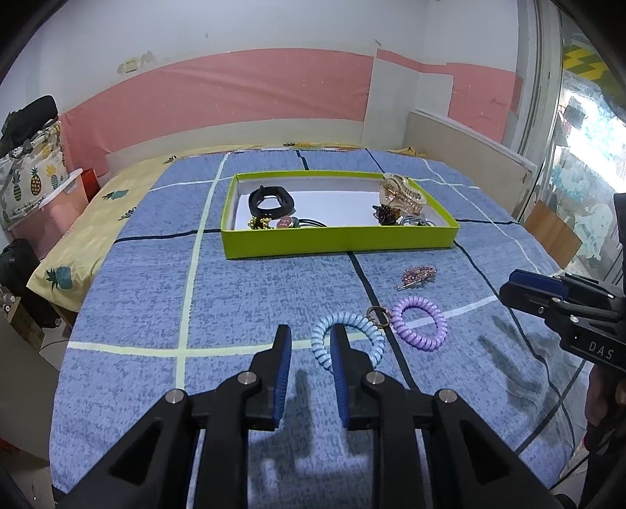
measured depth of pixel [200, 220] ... 27.8 cm.
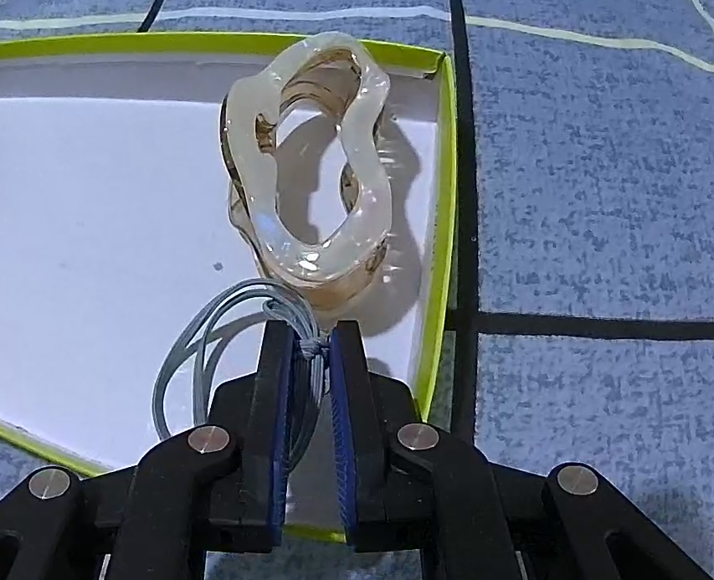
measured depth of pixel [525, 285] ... 15.4 cm.
